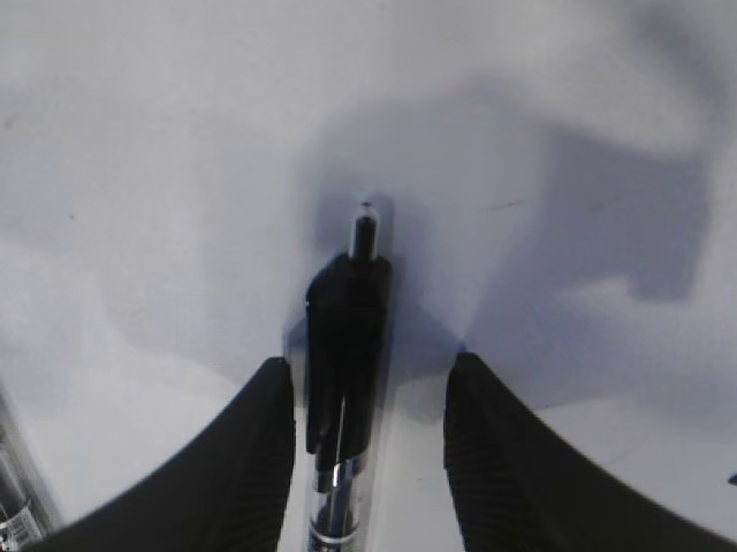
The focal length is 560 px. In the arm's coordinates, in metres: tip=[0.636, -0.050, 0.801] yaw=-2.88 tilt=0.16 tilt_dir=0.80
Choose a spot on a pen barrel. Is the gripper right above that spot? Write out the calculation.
Pen barrel: pixel (344, 380)
Going straight down, the gripper lands at: (365, 372)
Offset right in the picture ≈ -0.002 m
Offset up in the picture ≈ 0.007 m
Picture right, in the arm's axes = (cos(yaw), sin(yaw)) = (cos(-2.88), sin(-2.88)) = (-0.966, -0.259)
Picture up, in the arm's axes = (-sin(yaw), cos(yaw)) = (0.259, -0.966)
Move = offset right * picture right + offset up * picture up = -0.002 * (-0.966, -0.259) + 0.007 * (0.259, -0.966) = (0.004, -0.006) m
Goal = tip + move = (0.636, -0.050) + (0.004, -0.006) = (0.640, -0.056) m
Length of the move = sqrt(0.004^2 + (-0.006)^2) = 0.007 m
Lined up (within 0.02 m)? 0.007 < 0.02, so yes
